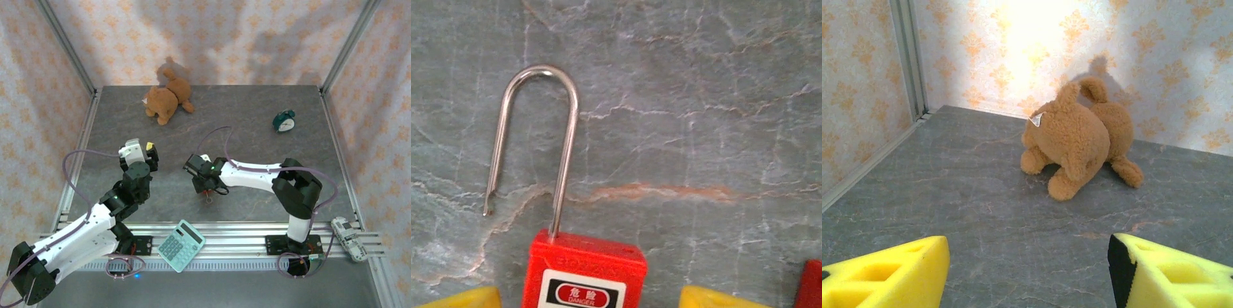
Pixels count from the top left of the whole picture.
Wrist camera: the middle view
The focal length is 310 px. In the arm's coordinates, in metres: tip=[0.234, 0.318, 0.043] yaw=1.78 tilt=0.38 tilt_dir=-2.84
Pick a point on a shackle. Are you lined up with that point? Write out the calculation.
Shackle: pixel (563, 155)
Spot straight below the gripper: (591, 295)
Error right in the image ≈ -0.011 m
Error up in the image ≈ 0.044 m
Image right, in the arm's axes = (cos(yaw), sin(yaw)) = (cos(1.78), sin(1.78)) = (-0.208, 0.978)
Image up, in the arm's axes = (-sin(yaw), cos(yaw)) = (-0.978, -0.208)
Move = error right × image right + error up × image up = -0.011 × (-0.208, 0.978) + 0.044 × (-0.978, -0.208) = (-0.041, -0.020) m
Target = tip + move = (0.234, 0.318) + (-0.041, -0.020) = (0.193, 0.298) m
Distance to move = √((-0.041)² + (-0.020)²) = 0.046 m
Lined up (within 0.02 m)? 0.046 ≥ 0.02, so no
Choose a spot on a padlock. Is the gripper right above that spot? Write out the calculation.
Padlock: pixel (580, 270)
Spot straight below the gripper: (591, 295)
Error right in the image ≈ -0.004 m
Error up in the image ≈ 0.007 m
Image right, in the arm's axes = (cos(yaw), sin(yaw)) = (cos(1.78), sin(1.78)) = (-0.208, 0.978)
Image up, in the arm's axes = (-sin(yaw), cos(yaw)) = (-0.978, -0.208)
Move = error right × image right + error up × image up = -0.004 × (-0.208, 0.978) + 0.007 × (-0.978, -0.208) = (-0.006, -0.005) m
Target = tip + move = (0.234, 0.318) + (-0.006, -0.005) = (0.228, 0.313) m
Distance to move = √((-0.006)² + (-0.005)²) = 0.008 m
Lined up (within 0.02 m)? 0.008 < 0.02, so yes
